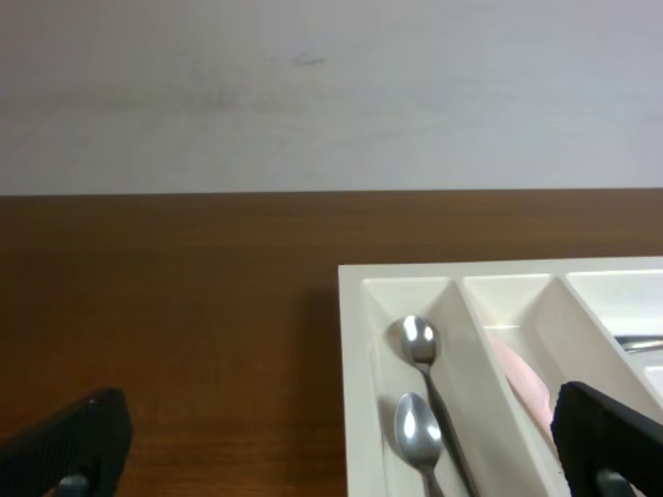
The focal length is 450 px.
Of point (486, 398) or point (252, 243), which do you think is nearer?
point (486, 398)

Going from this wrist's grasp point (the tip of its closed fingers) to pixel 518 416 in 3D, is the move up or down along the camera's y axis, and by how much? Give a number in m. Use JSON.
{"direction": "down", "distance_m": 0.056}

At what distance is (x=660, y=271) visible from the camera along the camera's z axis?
0.348 meters

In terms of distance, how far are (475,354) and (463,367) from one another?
0.017m

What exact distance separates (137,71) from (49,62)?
106mm

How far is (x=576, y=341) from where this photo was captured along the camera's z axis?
1.007 ft

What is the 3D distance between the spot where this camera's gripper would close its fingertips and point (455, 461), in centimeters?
20.5

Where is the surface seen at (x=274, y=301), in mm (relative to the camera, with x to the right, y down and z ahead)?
(-52, 48, 410)

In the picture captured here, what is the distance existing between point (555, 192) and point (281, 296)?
0.414 metres

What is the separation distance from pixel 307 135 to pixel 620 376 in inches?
17.45

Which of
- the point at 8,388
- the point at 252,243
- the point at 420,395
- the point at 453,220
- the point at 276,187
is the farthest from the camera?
the point at 276,187

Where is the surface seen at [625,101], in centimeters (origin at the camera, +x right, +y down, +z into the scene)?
(37.2, -18.6, 55.3)

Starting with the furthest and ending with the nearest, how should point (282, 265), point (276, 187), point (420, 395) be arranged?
point (276, 187)
point (282, 265)
point (420, 395)

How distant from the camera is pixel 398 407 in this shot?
275 mm

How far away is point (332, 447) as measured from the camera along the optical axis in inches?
10.92

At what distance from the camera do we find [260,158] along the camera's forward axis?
601 mm

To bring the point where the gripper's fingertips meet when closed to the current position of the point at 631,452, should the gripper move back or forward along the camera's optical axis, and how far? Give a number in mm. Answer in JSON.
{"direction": "back", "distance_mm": 26}

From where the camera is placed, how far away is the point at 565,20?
51.2 centimetres

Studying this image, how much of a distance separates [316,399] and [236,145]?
1.270ft

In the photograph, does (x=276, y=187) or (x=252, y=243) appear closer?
(x=252, y=243)

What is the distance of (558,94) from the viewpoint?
1.809 feet

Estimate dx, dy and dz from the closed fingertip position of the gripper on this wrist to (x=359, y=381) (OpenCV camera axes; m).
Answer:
(0.015, 0.044, 0.165)

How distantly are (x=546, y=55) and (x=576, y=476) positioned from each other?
22.29 inches

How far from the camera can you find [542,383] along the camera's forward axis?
31.0 cm

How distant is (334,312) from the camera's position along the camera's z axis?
393 millimetres

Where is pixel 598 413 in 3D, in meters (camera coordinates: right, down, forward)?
(0.048, 0.030, 0.078)

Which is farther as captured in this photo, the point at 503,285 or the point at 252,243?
the point at 252,243
